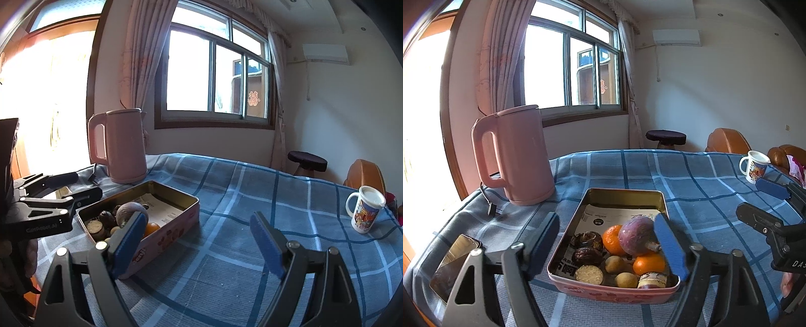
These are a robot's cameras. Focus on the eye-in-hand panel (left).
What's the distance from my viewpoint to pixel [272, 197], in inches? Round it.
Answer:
14in
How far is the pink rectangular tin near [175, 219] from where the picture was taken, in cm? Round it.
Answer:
24cm
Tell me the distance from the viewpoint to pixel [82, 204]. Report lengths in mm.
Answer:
128mm
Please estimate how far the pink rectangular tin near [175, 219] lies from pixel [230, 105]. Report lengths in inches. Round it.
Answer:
70in
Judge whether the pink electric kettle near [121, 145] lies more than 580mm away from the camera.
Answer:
no
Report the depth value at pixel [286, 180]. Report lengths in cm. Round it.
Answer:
39cm
